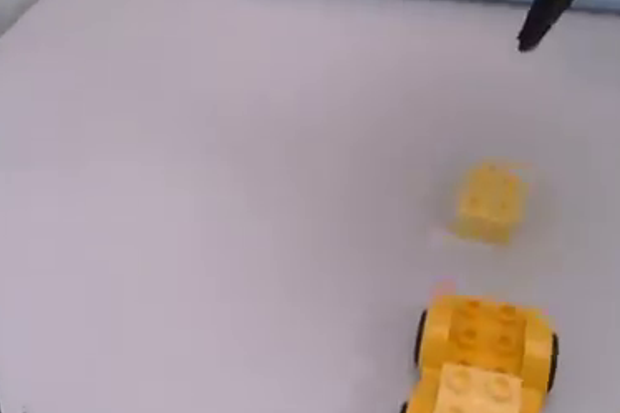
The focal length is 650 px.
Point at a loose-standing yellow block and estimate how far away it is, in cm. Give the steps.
Pixel: (489, 206)
Edges: (458, 194), (523, 209)
Size in pixels = √((523 - 458)² + (209 - 194)²) = 67 px
Physical size ≈ 3.5 cm
Distance = focal length × physical size / size in pixels = 650 × 3.5 / 67 = 34.0 cm
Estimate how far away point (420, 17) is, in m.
0.522
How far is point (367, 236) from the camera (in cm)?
36.9
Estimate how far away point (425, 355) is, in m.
0.288
